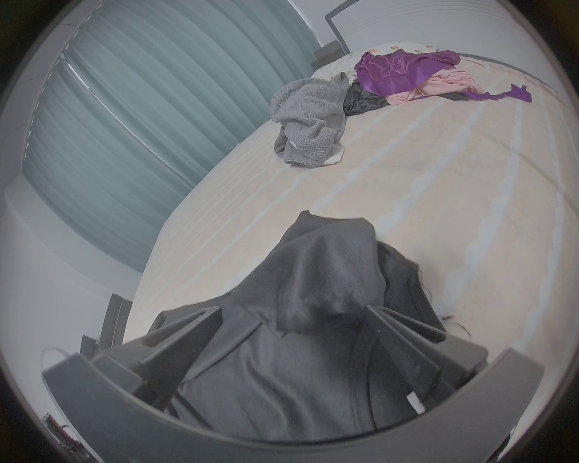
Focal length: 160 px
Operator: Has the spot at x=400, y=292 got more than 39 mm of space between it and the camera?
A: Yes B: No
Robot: A
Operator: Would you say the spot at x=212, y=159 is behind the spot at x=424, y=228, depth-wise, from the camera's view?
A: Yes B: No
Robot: A
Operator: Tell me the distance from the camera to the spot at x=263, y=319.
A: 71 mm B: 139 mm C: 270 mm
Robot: B
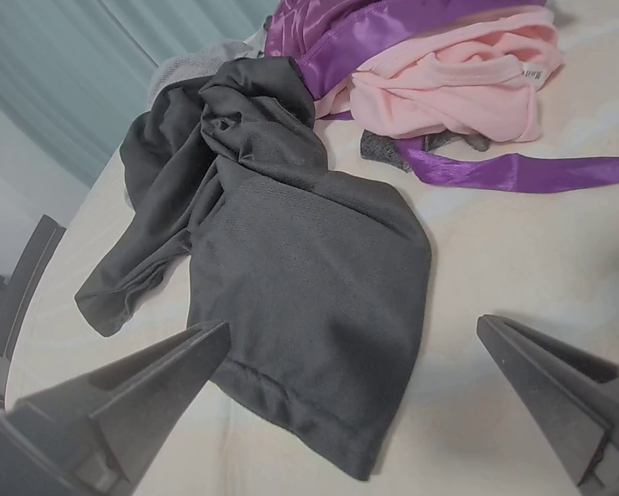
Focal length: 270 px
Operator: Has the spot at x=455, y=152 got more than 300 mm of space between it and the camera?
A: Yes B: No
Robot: B
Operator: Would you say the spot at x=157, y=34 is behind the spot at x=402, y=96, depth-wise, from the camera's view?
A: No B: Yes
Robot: B
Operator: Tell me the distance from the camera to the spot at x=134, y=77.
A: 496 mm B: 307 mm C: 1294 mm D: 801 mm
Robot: C
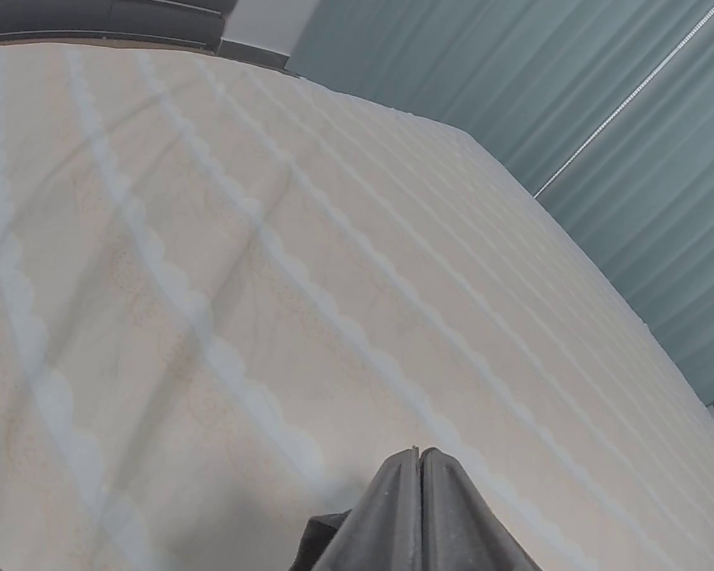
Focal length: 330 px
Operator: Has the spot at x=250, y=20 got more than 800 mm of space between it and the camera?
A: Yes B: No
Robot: A
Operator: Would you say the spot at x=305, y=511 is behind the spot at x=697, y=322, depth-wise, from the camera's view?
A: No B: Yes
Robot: A
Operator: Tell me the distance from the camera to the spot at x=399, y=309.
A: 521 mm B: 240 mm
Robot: B
